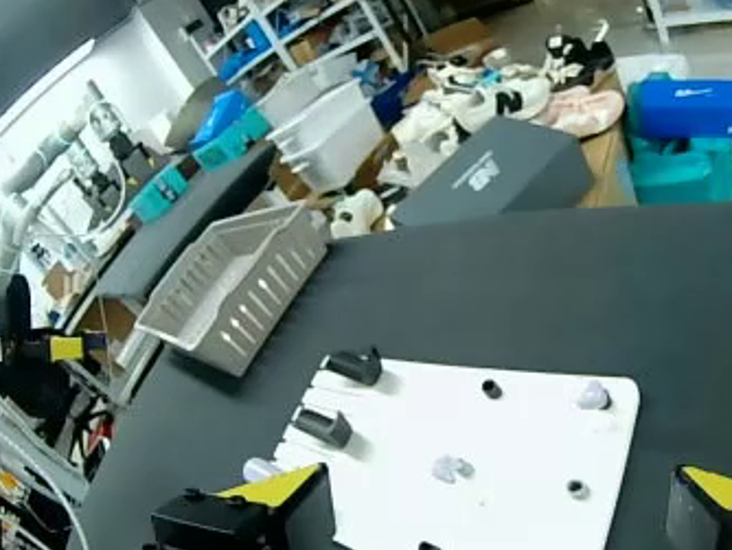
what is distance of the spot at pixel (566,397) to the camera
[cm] The spot at pixel (566,397) sits about 27.0 cm away.
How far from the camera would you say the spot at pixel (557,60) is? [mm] 1175 mm, roughly.
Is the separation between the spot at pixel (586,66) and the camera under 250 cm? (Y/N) Y.
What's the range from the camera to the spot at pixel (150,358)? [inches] Depth: 121.4 in.
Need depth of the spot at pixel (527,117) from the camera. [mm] The depth is 925 mm.
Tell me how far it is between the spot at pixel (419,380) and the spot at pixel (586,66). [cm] ~110.0 cm
